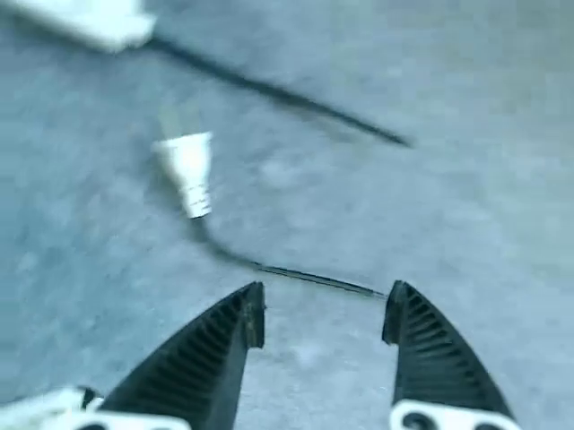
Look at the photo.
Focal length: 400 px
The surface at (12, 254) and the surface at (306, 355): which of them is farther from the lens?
surface at (306, 355)

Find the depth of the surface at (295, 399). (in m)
0.23

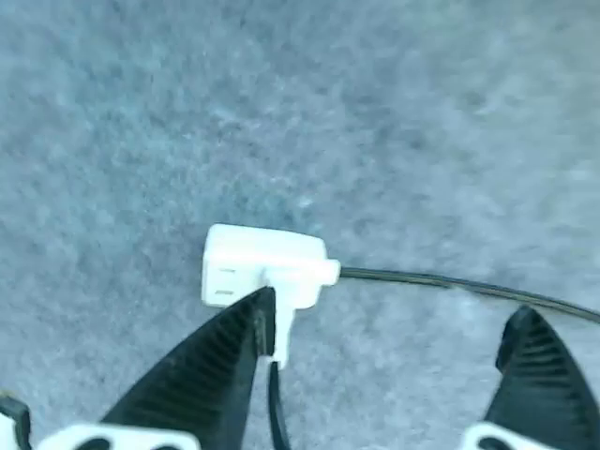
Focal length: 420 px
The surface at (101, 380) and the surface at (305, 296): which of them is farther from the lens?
surface at (101, 380)

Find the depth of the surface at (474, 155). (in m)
0.18

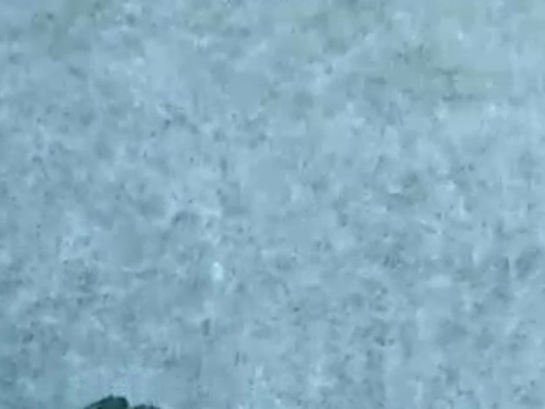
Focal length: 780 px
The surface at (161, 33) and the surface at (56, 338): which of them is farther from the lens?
surface at (161, 33)

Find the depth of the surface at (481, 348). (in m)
0.17

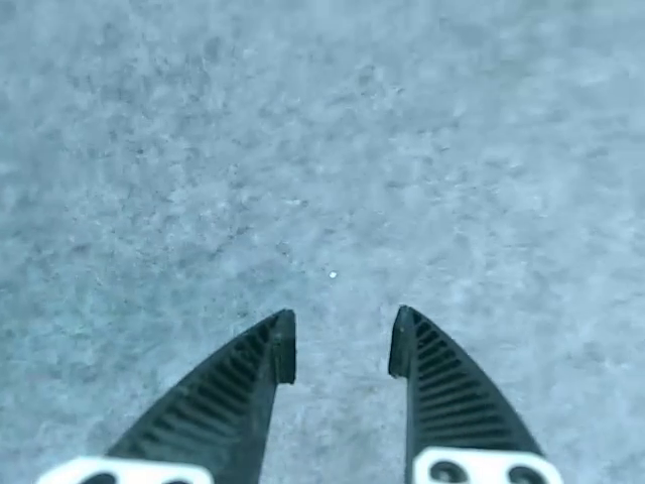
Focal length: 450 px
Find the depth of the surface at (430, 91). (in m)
0.15

